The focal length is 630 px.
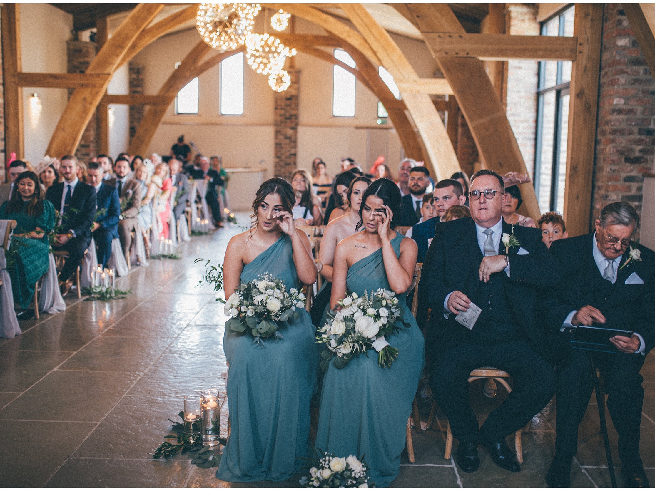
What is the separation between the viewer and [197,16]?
8.00 meters

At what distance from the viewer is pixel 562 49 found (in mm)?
5602

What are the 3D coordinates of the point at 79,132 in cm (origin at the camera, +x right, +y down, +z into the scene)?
(-375, -172, 967)

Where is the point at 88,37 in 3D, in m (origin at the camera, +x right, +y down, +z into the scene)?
(-5.80, -5.04, 15.49)

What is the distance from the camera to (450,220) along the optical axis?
11.3 ft

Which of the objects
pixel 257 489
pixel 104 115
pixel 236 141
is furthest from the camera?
pixel 236 141

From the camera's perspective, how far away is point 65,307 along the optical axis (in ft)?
19.8

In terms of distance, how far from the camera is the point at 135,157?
10.8 m

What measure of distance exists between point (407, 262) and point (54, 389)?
2415 millimetres

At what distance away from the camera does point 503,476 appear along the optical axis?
9.66ft

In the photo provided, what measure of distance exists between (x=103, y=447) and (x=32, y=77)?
8566 mm

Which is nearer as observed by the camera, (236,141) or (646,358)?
(646,358)

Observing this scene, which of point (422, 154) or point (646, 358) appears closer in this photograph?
point (646, 358)

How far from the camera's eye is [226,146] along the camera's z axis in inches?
749

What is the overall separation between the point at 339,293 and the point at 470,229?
2.50 feet

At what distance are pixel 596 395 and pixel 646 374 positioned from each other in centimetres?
83

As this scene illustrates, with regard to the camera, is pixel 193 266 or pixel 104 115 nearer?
pixel 193 266

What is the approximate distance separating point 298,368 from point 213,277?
2.31 feet

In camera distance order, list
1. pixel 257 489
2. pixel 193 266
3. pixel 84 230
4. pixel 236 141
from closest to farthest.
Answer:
pixel 257 489 → pixel 84 230 → pixel 193 266 → pixel 236 141

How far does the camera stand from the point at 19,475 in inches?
115

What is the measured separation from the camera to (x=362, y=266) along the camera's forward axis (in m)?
3.20

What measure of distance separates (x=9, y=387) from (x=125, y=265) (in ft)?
12.6

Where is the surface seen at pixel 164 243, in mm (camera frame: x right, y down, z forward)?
(-2488, -36, 9734)
